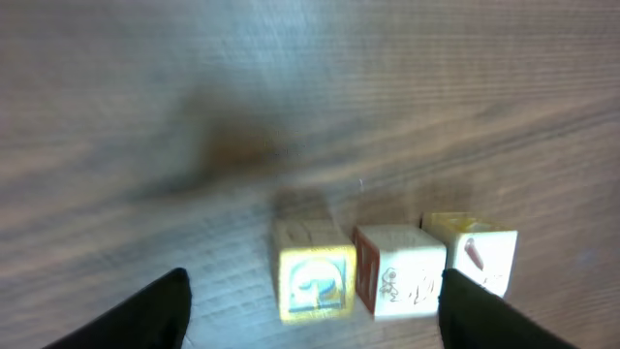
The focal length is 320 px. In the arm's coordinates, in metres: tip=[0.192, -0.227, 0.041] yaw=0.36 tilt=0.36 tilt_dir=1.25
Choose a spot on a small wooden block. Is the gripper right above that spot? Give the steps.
Small wooden block: at (317, 257)
Going straight down, the gripper lands at: (294, 256)
Offset right in the image ≈ 0.009 m
Offset up in the image ≈ -0.001 m
Image right, in the arm's axes = (cos(yaw), sin(yaw)) = (cos(0.36), sin(0.36)) = (0.936, 0.352)
Image up, in the arm's axes = (-sin(yaw), cos(yaw)) = (-0.352, 0.936)
Move = offset right × image right + offset up × image up = 0.009 × (0.936, 0.352) + (-0.001) × (-0.352, 0.936) = (0.009, 0.002) m
Target = tip + move = (0.192, -0.227) + (0.009, 0.002) = (0.201, -0.225) m
Distance to move = √(0.009² + 0.002²) = 0.009 m
Lined up (within 0.02 m)? 0.009 < 0.02, so yes
